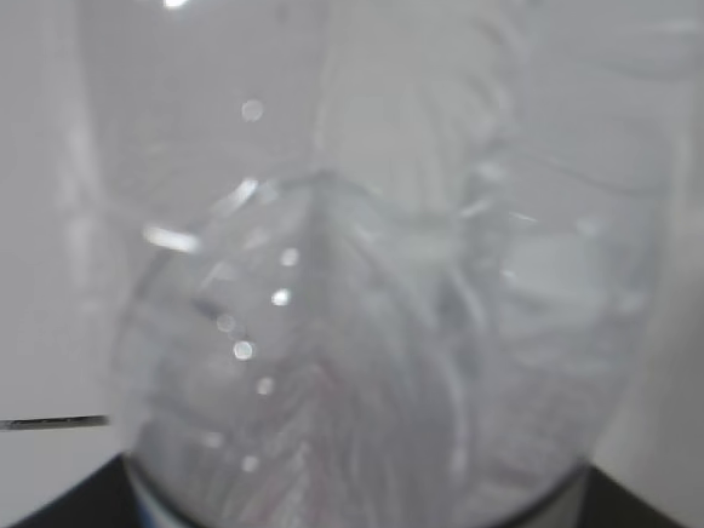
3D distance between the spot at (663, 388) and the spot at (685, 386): 1.0 cm.
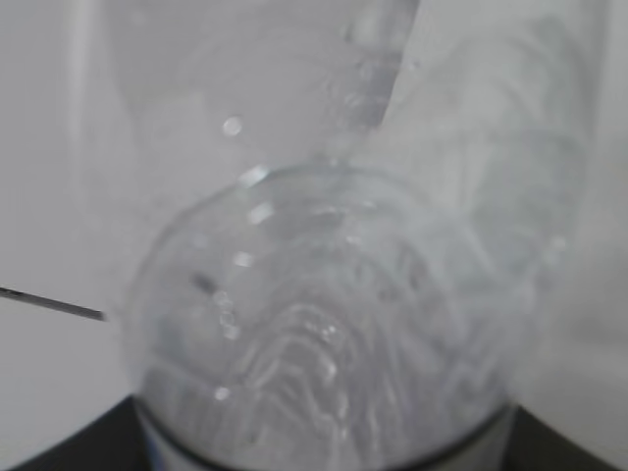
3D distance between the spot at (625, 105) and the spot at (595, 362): 10.2 cm.
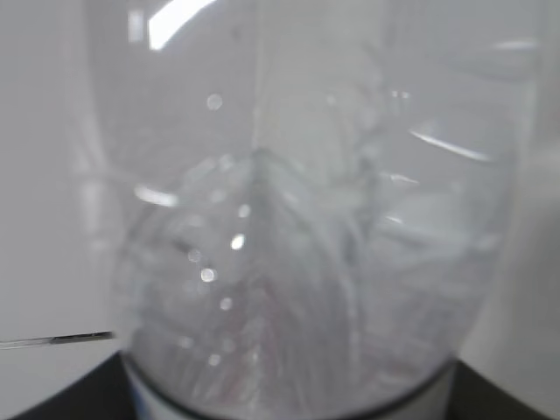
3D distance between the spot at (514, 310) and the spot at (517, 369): 2.6 cm.
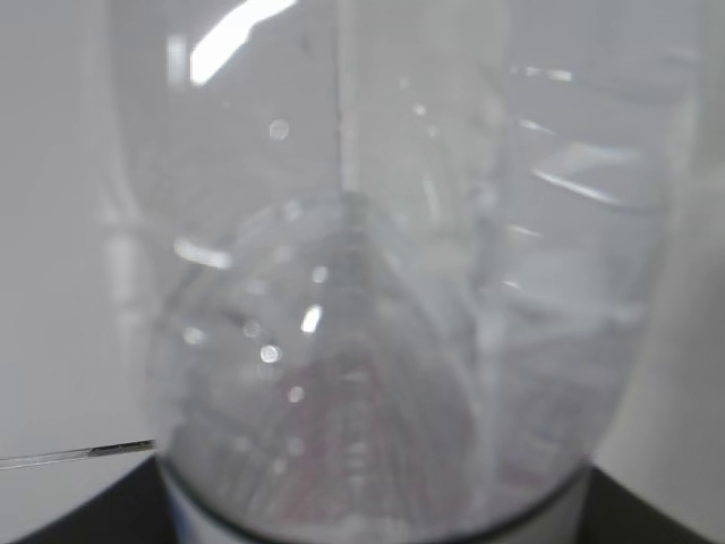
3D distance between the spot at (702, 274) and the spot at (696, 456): 6.2 cm.
